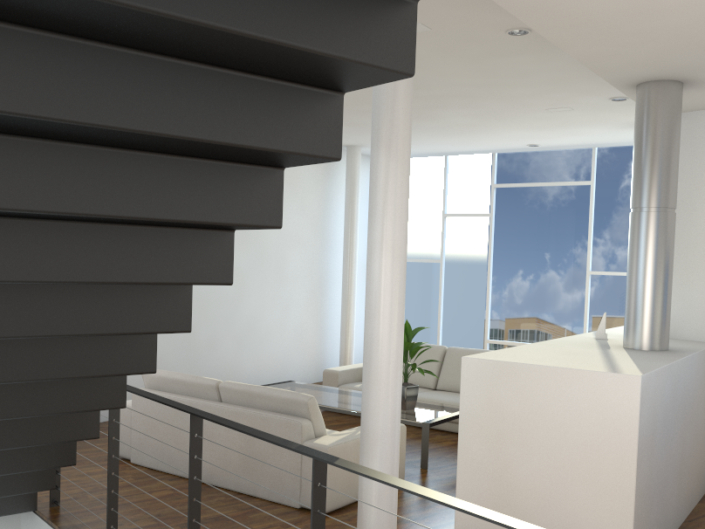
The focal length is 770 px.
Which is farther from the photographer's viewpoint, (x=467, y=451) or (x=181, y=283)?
(x=467, y=451)

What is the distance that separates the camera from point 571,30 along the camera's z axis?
125 inches

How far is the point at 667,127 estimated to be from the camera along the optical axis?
3967 mm

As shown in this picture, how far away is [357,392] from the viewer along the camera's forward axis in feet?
18.6

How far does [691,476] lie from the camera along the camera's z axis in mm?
4024

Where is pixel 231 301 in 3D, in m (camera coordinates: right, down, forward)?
(-1.06, 0.33, 6.75)

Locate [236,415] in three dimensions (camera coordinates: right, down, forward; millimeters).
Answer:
(-612, 796, 4041)

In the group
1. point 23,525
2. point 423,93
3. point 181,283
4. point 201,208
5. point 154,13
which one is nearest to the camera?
point 154,13

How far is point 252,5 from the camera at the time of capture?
4.82 ft

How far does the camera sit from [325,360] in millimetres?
7981

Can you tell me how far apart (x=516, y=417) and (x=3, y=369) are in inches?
79.6

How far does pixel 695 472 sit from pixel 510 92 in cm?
263

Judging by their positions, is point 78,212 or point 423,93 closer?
point 78,212

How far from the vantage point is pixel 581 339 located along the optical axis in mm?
4491

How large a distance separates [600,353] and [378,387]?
4.67 ft

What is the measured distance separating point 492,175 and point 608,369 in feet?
16.8

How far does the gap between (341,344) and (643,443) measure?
4918 mm

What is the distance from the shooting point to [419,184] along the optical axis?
28.1ft

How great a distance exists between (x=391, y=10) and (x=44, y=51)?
72cm

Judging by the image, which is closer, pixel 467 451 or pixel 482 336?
pixel 467 451

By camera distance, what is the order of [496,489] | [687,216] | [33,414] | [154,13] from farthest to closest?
[687,216] → [496,489] → [33,414] → [154,13]

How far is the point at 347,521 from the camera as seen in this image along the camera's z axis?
366 centimetres

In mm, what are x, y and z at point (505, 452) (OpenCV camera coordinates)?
(650, 800, 3287)
